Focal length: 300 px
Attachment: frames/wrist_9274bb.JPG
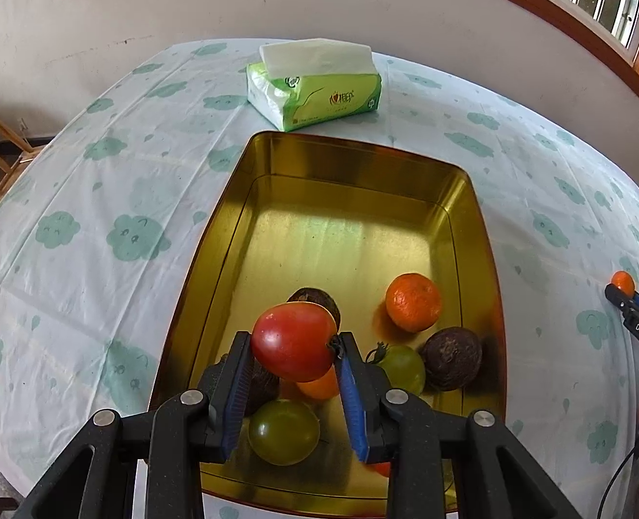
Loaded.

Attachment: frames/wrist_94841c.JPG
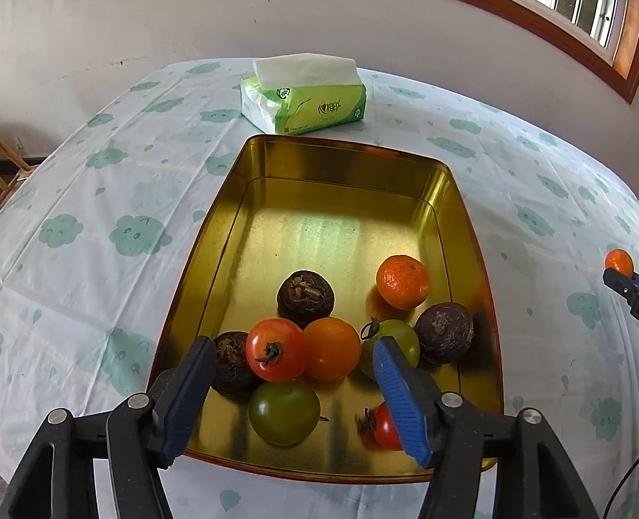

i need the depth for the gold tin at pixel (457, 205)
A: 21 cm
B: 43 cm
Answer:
A
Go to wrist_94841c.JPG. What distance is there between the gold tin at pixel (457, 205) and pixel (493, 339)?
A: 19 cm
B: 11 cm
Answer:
B
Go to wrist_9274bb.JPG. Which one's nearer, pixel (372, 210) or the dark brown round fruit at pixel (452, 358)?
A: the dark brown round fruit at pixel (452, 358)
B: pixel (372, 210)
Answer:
A
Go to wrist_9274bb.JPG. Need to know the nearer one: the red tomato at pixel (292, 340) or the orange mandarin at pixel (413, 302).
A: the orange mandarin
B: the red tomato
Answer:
B
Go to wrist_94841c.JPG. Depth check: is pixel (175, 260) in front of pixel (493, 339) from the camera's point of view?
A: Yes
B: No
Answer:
B
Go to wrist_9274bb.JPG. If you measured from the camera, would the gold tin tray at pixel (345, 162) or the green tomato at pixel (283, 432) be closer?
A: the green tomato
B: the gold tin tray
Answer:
A
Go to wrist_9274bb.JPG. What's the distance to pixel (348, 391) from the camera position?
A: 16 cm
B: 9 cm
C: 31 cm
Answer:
B
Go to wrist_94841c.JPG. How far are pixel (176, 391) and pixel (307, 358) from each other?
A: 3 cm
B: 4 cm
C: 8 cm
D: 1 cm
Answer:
C
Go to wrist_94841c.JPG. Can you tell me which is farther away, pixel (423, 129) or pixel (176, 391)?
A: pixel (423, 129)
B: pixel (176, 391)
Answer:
A
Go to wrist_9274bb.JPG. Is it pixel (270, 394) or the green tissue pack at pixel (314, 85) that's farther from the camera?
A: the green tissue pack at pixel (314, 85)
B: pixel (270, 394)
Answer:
A
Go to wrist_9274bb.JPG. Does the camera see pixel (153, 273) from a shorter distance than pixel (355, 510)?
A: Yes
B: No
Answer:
B
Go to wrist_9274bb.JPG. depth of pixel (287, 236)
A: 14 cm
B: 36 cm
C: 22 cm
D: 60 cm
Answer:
C
